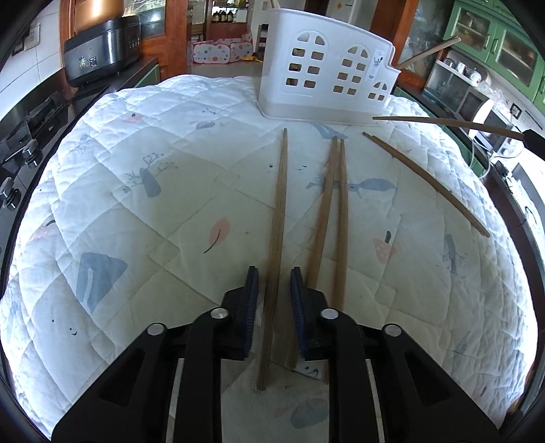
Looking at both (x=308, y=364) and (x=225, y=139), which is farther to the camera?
(x=225, y=139)

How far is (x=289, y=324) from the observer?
112mm

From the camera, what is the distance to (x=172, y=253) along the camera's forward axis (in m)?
0.126

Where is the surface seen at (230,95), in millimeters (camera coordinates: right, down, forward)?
(-67, -189, 273)

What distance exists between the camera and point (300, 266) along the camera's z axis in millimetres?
136

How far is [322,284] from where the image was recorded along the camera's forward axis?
13.0 cm

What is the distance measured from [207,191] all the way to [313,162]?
0.348 ft

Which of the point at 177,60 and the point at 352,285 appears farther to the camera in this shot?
the point at 177,60

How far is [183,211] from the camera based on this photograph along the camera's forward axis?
0.146 metres

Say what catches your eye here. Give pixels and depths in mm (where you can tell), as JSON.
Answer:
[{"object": "black cooker", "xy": [102, 51]}, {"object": "white slotted utensil holder", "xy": [325, 70], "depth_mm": 195}]

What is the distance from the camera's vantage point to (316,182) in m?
0.185

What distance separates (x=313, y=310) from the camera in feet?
0.268

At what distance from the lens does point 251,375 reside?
92 mm

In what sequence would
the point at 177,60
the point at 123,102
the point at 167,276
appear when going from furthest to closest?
1. the point at 177,60
2. the point at 123,102
3. the point at 167,276

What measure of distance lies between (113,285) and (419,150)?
1.392 ft

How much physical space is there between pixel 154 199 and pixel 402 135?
0.374 m

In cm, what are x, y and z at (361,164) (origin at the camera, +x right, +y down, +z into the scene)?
(9.6, -6.3, 21.5)

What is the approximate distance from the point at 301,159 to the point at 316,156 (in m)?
0.020
